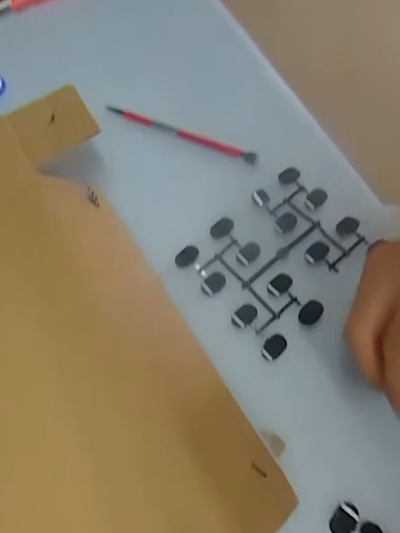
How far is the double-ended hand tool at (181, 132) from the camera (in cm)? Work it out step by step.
Opposite edges: (107, 110), (256, 160)
Actual span across the line of sight ~ 13.2 cm
Span in pixels = sqrt((256 - 107)**2 + (160 - 110)**2) = 157 px
Focal length ~ 410 px
Depth = focal length * actual span / span in pixels = 410 * 13.2 / 157 = 34.5 cm
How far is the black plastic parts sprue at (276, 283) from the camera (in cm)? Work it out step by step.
Opposite edges: (235, 327), (352, 217)
Actual span across the line of sight ~ 11.6 cm
Span in pixels = sqrt((352 - 235)**2 + (327 - 217)**2) = 161 px
Depth = focal length * actual span / span in pixels = 410 * 11.6 / 161 = 29.5 cm
